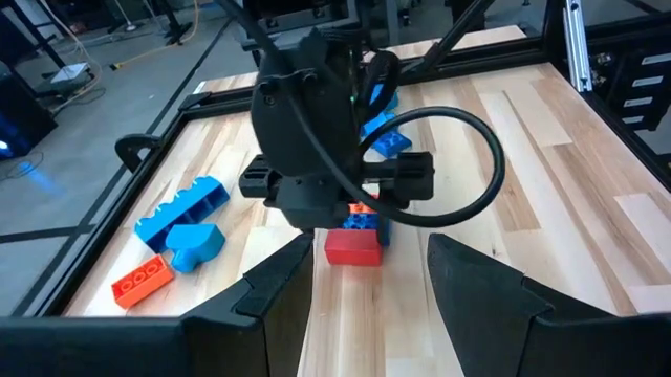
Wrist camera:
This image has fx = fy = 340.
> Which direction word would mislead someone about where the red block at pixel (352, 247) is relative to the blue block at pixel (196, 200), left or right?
left
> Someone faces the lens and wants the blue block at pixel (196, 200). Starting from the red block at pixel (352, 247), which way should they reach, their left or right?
right
